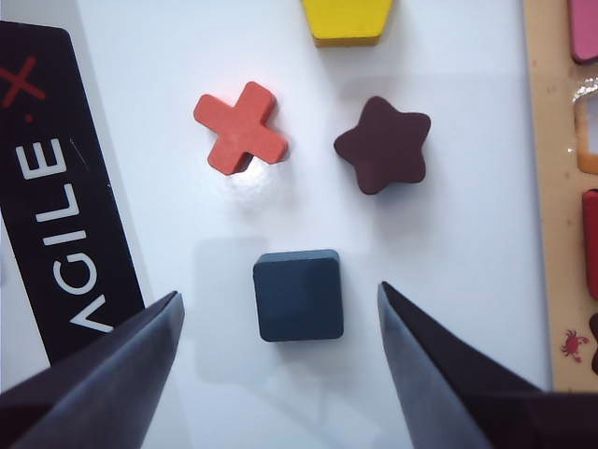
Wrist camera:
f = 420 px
Input: In this photo, does the surface at (62, 261) lie less than 0.36 m from the point the shot was taken from? Return a boolean.
Output: true
Input: Which is the more faraway one, the surface at (144, 394) or the surface at (362, 47)?
Output: the surface at (362, 47)
Input: Find the distance between the surface at (573, 143) and the camera. Measure in m.
Output: roughly 0.150 m
Input: in the picture how much farther away the surface at (9, 116) is than the surface at (288, 106)
Measure in m.
Output: roughly 0.047 m
